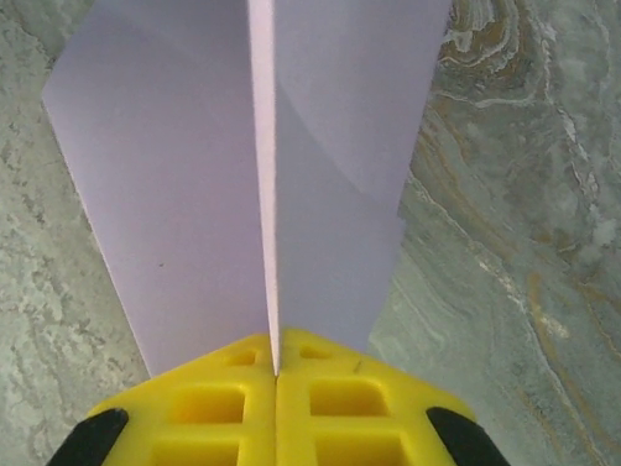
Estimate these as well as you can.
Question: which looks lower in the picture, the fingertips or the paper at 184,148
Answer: The fingertips.

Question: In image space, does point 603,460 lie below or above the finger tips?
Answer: Below.

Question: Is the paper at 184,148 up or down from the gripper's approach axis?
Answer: Up.

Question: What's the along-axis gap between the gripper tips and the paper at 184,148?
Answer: 4.7 centimeters.

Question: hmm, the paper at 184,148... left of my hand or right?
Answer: Left.

